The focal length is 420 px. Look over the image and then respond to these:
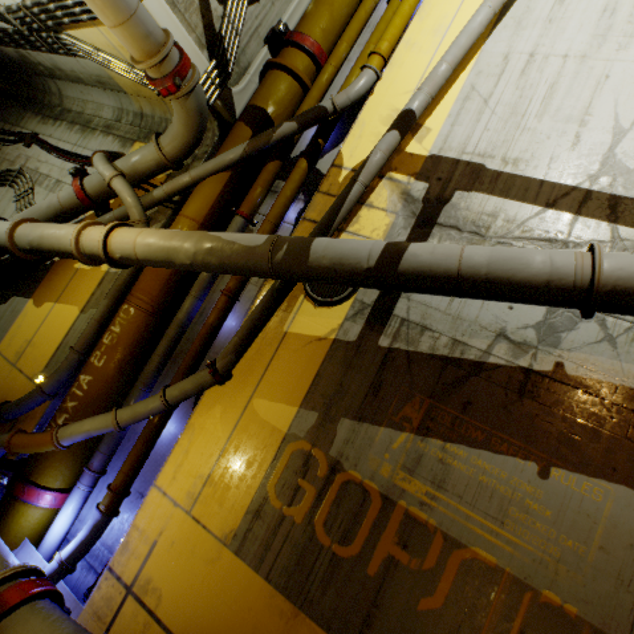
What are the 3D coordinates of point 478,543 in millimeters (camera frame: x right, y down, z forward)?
(1539, 2130, 4111)

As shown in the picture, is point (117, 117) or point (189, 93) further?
point (117, 117)

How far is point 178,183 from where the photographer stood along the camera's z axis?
671cm

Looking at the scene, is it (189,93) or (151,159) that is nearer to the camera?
(189,93)

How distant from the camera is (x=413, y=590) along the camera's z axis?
4200 millimetres

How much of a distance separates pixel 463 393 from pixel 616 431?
1397 millimetres

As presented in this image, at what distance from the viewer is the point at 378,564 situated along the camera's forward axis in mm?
4379

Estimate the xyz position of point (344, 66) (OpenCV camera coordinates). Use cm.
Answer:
(50, -452, 736)

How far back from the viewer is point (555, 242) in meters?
4.66

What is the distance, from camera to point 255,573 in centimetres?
481

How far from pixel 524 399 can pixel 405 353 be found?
1322 millimetres

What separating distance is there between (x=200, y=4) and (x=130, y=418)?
19.4 feet

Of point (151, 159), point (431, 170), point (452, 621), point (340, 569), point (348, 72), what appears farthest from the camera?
point (348, 72)

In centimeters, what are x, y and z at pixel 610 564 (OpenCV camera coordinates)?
(254, 212, 370)

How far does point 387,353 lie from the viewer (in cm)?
500

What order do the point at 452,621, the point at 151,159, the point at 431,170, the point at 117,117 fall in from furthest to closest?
the point at 117,117 → the point at 151,159 → the point at 431,170 → the point at 452,621

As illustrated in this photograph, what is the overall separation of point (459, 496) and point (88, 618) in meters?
4.62

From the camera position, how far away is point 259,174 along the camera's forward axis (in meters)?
7.16

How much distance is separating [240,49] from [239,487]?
670cm

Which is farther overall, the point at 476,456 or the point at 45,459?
the point at 45,459

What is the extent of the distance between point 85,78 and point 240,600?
9364mm

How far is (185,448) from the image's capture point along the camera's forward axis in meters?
5.62

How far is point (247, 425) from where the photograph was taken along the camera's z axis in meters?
5.39
